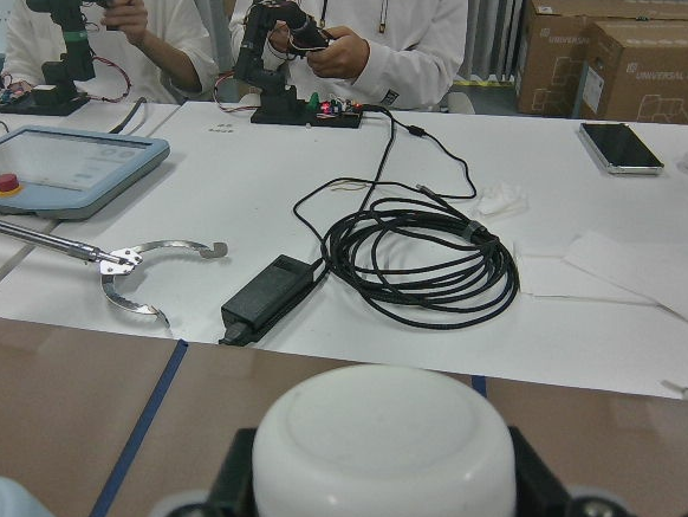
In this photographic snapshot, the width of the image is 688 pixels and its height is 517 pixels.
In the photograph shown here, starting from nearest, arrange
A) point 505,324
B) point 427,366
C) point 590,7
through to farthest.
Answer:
point 427,366 < point 505,324 < point 590,7

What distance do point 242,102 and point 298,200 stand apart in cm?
39.0

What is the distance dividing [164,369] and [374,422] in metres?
0.349

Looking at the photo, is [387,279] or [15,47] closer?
[387,279]

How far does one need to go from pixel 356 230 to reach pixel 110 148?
16.89 inches

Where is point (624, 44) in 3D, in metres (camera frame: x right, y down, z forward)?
(1.118, -0.853, 2.194)

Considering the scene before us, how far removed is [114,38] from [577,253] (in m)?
1.152

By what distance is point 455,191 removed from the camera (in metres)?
0.796

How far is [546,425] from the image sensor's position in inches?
15.33

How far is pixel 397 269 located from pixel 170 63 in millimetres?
936

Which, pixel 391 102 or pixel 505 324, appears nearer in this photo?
pixel 505 324

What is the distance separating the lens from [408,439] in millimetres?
116

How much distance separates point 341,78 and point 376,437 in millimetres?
1189

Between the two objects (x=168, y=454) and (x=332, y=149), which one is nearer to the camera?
(x=168, y=454)

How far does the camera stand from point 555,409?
15.71 inches

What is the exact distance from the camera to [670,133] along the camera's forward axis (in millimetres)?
936

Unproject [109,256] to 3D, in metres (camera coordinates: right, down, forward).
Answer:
(-0.276, -0.003, 0.642)

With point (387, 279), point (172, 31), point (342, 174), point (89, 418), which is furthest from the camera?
point (172, 31)

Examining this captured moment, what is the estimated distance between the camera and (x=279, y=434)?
0.120m

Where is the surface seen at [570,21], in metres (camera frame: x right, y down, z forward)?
(1.048, -1.096, 2.550)

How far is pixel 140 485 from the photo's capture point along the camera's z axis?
357mm

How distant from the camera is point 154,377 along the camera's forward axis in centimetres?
42.8

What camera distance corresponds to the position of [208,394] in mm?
415
